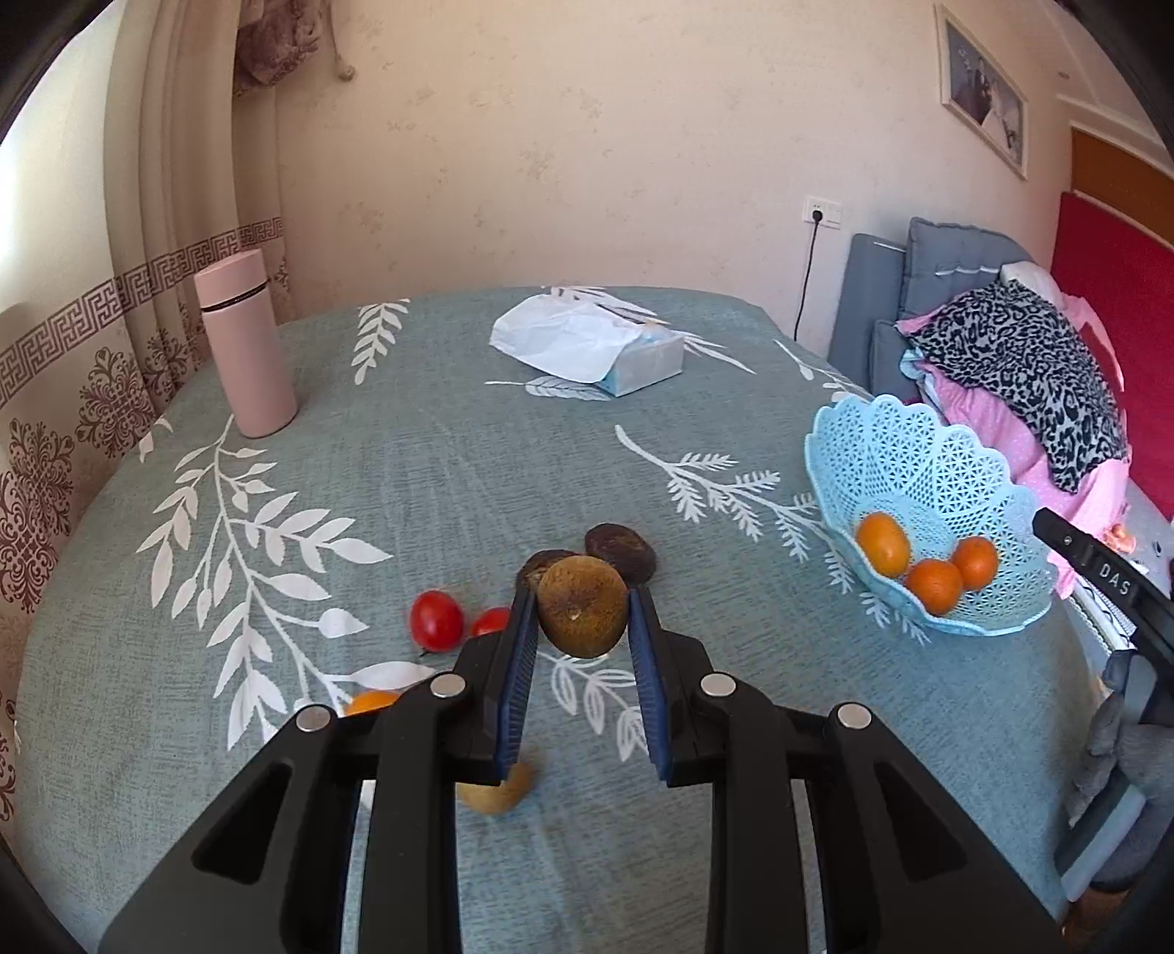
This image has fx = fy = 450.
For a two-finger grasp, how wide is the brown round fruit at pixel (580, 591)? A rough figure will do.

about 2 cm

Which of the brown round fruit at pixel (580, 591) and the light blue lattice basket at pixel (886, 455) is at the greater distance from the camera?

the light blue lattice basket

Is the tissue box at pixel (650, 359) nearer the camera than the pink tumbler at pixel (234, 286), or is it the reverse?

the pink tumbler

